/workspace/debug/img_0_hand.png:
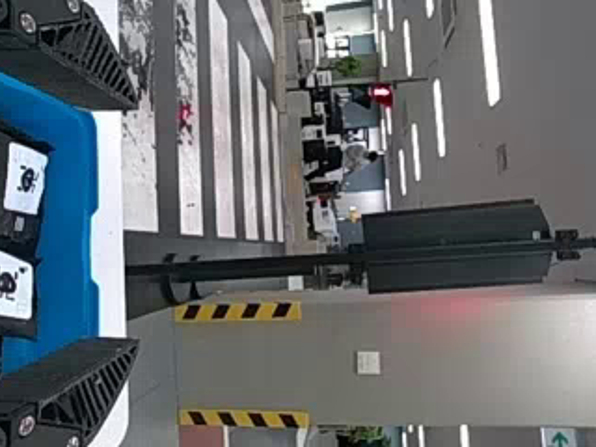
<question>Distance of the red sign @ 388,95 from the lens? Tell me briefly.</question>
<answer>The camera depth at the red sign @ 388,95 is 7.10 meters.</answer>
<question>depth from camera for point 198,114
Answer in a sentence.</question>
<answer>Seen from the camera, point 198,114 lies at a depth of 3.11 meters.</answer>
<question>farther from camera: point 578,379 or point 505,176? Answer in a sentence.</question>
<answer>Between point 578,379 and point 505,176, the object deeper in the scene is point 505,176.</answer>
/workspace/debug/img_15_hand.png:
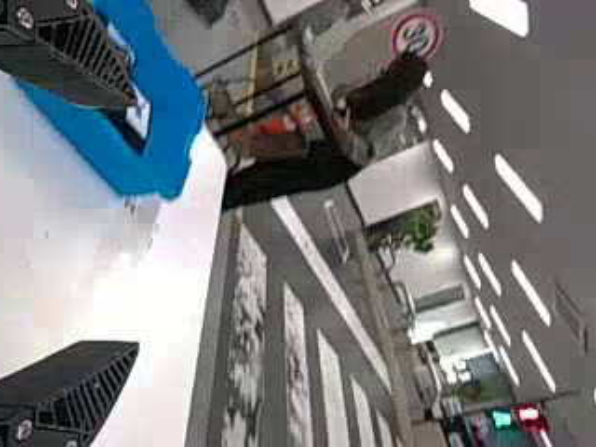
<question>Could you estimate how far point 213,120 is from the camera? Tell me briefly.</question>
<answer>The camera depth at point 213,120 is 2.05 meters.</answer>
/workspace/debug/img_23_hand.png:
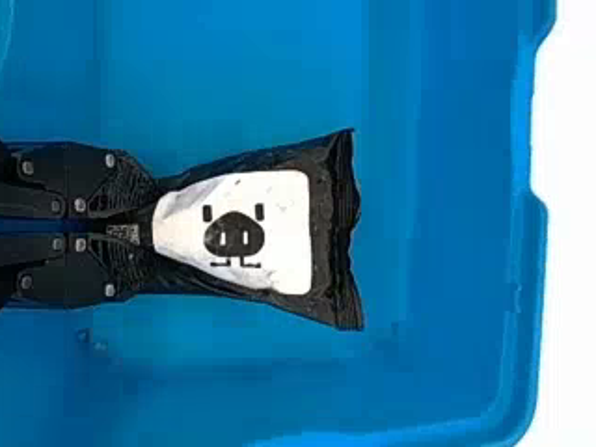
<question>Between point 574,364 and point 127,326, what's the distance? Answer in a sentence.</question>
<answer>The vector from point 574,364 to point 127,326 has a length of 0.28 meters.</answer>
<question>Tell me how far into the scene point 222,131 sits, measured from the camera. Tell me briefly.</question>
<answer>The distance between the lens and point 222,131 is 0.20 meters.</answer>
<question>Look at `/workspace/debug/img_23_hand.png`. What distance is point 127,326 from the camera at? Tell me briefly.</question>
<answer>The z-distance from the camera to point 127,326 is 0.19 meters.</answer>
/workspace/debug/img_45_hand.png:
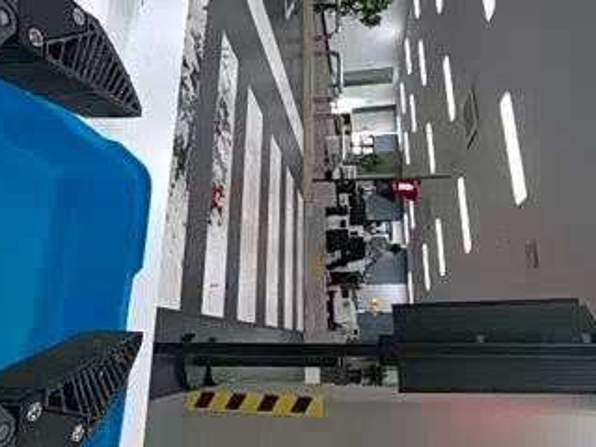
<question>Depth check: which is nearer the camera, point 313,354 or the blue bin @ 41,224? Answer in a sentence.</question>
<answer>Of point 313,354 and the blue bin @ 41,224, the camera is closer to the blue bin @ 41,224.</answer>
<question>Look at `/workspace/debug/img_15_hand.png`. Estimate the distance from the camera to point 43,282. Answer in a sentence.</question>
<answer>The distance from the camera to point 43,282 comes out to 0.37 meters.</answer>
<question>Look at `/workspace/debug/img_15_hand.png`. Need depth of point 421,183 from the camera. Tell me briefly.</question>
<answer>In camera coordinates, point 421,183 has a depth of 7.58 meters.</answer>
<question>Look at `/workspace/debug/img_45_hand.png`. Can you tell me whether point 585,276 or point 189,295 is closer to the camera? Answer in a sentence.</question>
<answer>Of point 585,276 and point 189,295, the camera is closer to point 189,295.</answer>
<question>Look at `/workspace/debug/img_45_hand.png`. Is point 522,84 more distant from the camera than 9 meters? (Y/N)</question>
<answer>N</answer>
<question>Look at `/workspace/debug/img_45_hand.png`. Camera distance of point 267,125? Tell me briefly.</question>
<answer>The range from the camera to point 267,125 is 4.50 meters.</answer>
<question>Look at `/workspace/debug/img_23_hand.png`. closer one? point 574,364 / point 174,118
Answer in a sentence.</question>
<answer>In the depth comparison of point 574,364 and point 174,118, the closer one is point 174,118.</answer>
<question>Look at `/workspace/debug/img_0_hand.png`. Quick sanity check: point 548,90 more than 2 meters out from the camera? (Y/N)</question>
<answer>Y</answer>
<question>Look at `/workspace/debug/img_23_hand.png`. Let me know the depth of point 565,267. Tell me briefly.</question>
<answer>The range from the camera to point 565,267 is 0.27 meters.</answer>
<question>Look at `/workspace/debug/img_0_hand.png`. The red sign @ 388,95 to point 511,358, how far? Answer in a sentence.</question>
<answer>The red sign @ 388,95 and point 511,358 sit about 5.74 meters from each other.</answer>
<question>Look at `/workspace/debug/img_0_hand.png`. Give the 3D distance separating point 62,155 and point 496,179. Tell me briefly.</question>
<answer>The straight-line distance between point 62,155 and point 496,179 is 4.12 meters.</answer>
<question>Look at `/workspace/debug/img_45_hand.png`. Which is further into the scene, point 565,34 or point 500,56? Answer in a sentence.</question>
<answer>Given point 565,34 and point 500,56, the farther one from the lens is point 500,56.</answer>
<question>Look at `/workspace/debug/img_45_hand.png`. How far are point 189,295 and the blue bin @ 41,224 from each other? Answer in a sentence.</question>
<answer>Going straight from point 189,295 to the blue bin @ 41,224 covers 2.14 meters.</answer>
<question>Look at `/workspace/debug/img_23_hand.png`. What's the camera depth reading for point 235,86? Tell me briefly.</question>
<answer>Looking through the camera, point 235,86 is about 0.20 meters away.</answer>
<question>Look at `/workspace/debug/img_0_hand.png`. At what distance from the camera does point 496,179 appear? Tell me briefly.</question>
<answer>The camera sees point 496,179 at a depth of 3.93 meters.</answer>
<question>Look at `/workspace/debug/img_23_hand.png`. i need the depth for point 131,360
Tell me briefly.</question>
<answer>The camera depth at point 131,360 is 0.19 meters.</answer>
